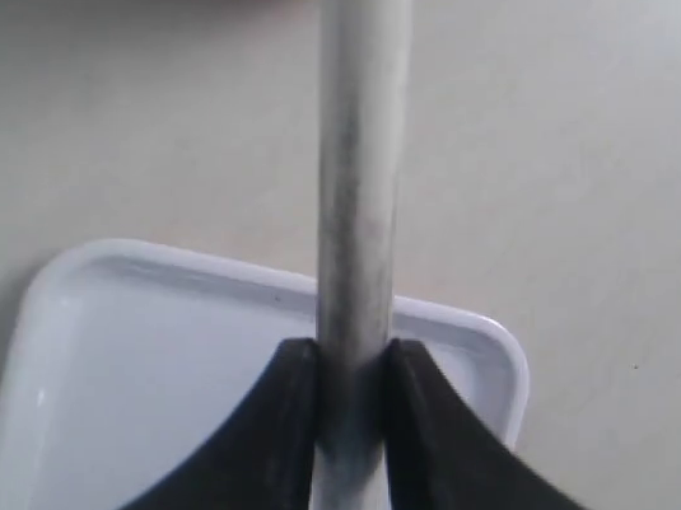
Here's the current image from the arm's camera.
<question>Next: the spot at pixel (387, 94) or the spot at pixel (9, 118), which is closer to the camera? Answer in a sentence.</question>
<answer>Of the spot at pixel (387, 94) and the spot at pixel (9, 118), the camera is closer to the spot at pixel (387, 94).</answer>
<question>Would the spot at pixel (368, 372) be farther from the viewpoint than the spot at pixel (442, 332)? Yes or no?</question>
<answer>no</answer>
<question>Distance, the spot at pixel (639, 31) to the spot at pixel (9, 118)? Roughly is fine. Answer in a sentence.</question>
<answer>Taking depth into account, the spot at pixel (639, 31) and the spot at pixel (9, 118) are 261 millimeters apart.</answer>
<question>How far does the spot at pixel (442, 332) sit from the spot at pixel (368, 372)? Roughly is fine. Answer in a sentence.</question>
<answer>The spot at pixel (368, 372) and the spot at pixel (442, 332) are 163 millimeters apart.</answer>
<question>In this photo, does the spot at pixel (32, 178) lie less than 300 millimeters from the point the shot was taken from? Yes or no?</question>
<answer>yes</answer>
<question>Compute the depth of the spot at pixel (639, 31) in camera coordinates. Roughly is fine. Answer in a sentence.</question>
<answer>The image puts the spot at pixel (639, 31) at a depth of 271 millimeters.</answer>
